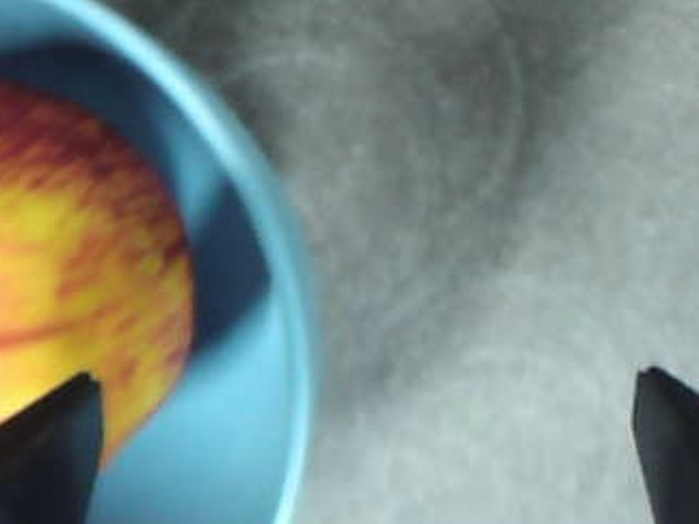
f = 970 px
Is the bowl @ (191, 505) left or right of the fingertips from this viewpoint?
A. left
B. right
Answer:
A
If the gripper were moved 7 cm forward, would its fingertips pass beyond the bowl @ (191, 505)?
A. No
B. Yes
Answer:
B
